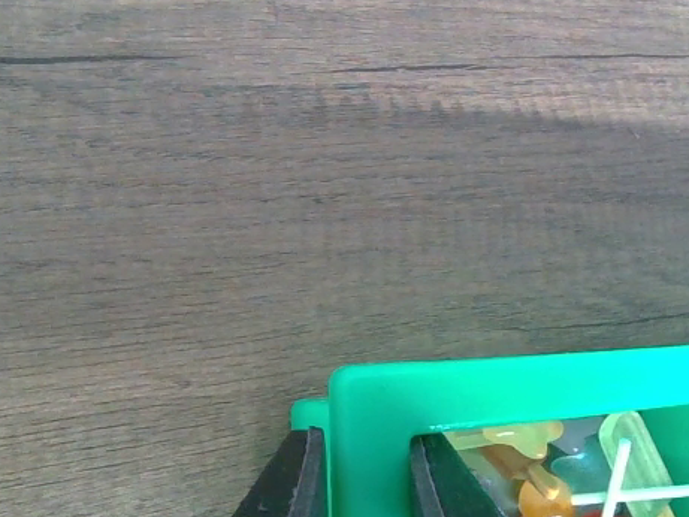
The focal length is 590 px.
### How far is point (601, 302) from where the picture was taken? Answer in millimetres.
About 190 mm from the camera.

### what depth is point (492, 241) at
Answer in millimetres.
181 mm or so.

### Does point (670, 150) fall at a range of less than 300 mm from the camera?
yes

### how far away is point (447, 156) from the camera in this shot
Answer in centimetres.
18.1 cm, roughly.

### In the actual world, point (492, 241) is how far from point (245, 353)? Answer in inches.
Best guess: 3.2 in.

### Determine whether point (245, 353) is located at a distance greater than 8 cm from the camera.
yes

